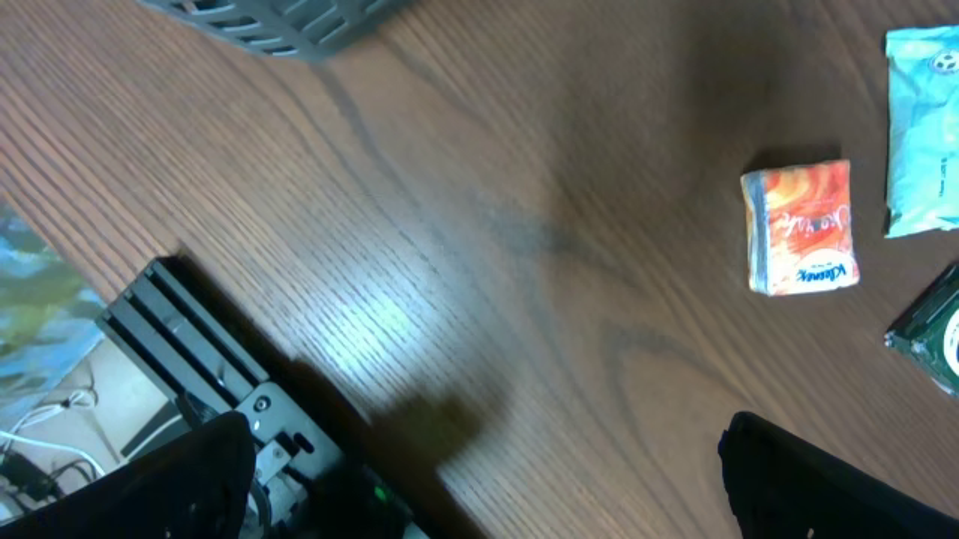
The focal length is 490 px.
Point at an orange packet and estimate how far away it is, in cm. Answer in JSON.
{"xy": [797, 196], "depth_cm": 26.9}
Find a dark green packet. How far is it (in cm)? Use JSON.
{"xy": [923, 331], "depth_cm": 28.6}
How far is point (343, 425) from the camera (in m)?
0.326
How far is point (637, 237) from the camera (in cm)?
30.7
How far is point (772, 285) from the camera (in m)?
0.280
